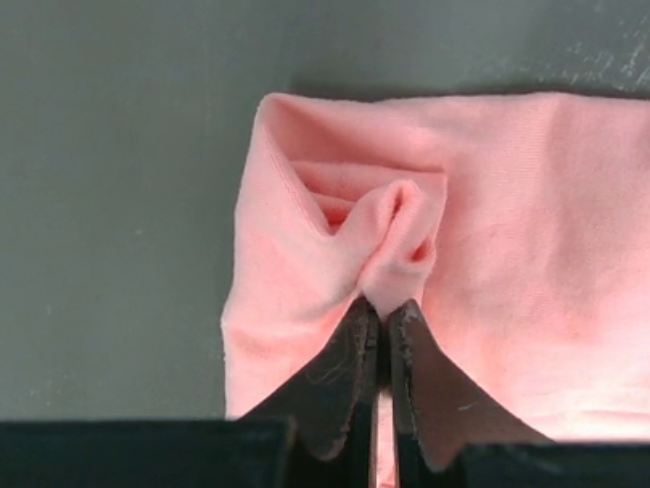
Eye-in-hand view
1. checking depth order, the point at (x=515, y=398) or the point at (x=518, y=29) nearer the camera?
the point at (x=518, y=29)
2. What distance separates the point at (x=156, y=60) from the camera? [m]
0.144 metres
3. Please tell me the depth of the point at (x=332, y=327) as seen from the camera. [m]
0.152 metres
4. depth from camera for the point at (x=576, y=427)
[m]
0.179 metres
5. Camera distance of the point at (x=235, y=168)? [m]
0.156 metres
